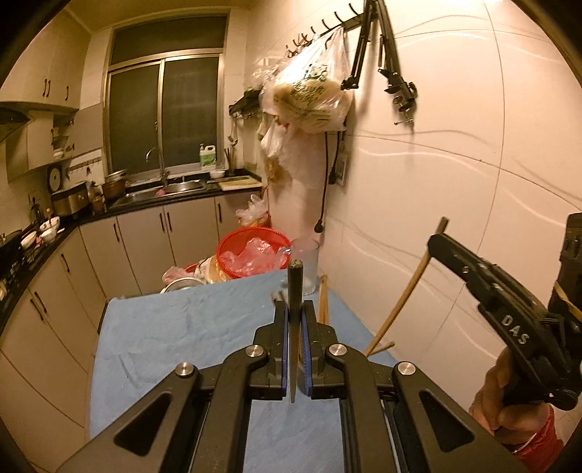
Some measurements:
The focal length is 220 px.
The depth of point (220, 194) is 5 feet.
